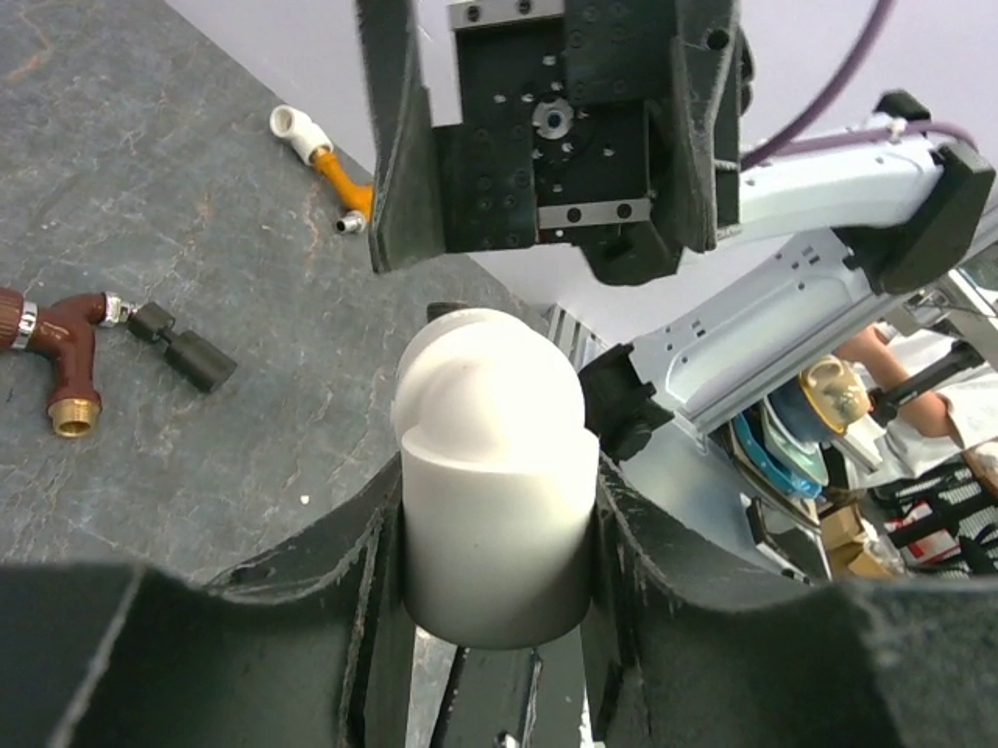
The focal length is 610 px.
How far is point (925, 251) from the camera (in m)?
0.44
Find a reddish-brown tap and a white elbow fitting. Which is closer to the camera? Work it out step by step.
Reddish-brown tap: at (63, 346), depth ≈ 36.4 cm
White elbow fitting: at (496, 452), depth ≈ 9.9 cm
Compare the depths: 9.9 < 36.4
Closer: white elbow fitting
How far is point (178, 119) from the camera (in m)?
0.59
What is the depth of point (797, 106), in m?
0.69
